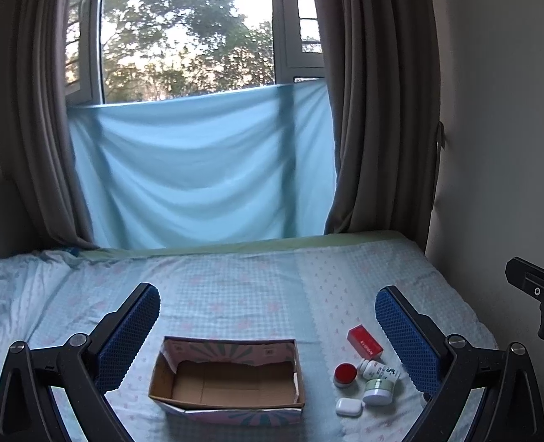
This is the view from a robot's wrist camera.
Query: Which is at a greater distance from the camera, the point at (x=443, y=157) or the point at (x=316, y=311)?
Result: the point at (x=443, y=157)
Query: In terms of depth, which comes first from the camera: the point at (x=434, y=89) or the point at (x=208, y=171)?
Result: the point at (x=434, y=89)
Query: If I'm looking through this camera, how far away is the point at (x=431, y=339)? Use millimeters. A rough figure will do.
Result: 72 millimeters
Query: What depth would a depth sensor at the camera report for the point at (x=287, y=107)? Use millimeters. A rough figure will do.
Result: 1026 millimeters
